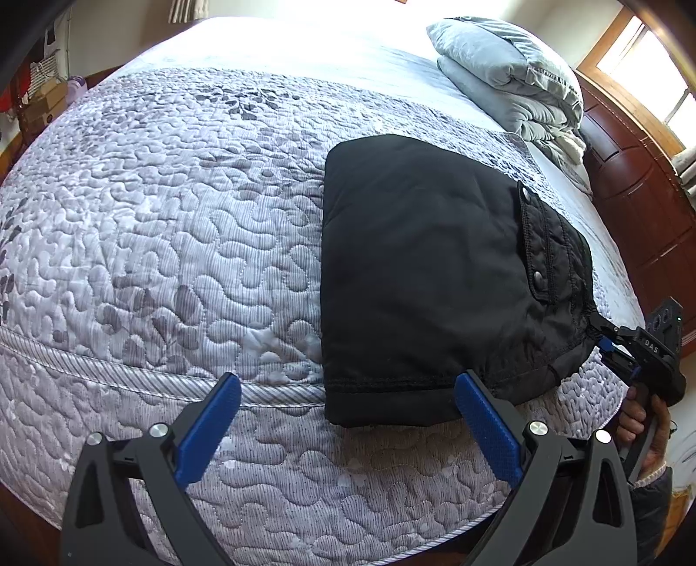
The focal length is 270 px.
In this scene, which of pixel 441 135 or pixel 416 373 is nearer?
pixel 416 373

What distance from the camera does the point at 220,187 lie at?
0.223m

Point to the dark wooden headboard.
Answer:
[644, 209]

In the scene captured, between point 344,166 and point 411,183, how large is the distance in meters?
0.067

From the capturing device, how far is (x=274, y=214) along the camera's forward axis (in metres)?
0.227

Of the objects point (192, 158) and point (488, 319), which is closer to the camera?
point (488, 319)

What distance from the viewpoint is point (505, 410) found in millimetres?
79

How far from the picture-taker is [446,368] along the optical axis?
0.141 m

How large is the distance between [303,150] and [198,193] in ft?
0.464

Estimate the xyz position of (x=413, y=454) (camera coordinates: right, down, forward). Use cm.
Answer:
(5.2, 12.3, 17.7)

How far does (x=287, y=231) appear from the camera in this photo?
223mm

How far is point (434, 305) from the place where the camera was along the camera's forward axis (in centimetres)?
15.3

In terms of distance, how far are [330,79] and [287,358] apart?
0.664 m

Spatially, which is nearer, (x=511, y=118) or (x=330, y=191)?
(x=330, y=191)

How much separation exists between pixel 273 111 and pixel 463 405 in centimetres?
43.5

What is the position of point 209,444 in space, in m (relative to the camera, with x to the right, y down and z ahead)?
(-0.049, 0.053, 0.076)

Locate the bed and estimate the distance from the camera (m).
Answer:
(174,244), 0.181 m

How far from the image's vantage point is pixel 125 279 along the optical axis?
154 mm

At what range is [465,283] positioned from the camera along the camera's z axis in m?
0.162

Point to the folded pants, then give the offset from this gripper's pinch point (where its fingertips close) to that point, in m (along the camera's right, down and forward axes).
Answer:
[426, 270], offset (0.051, -0.050, 0.031)
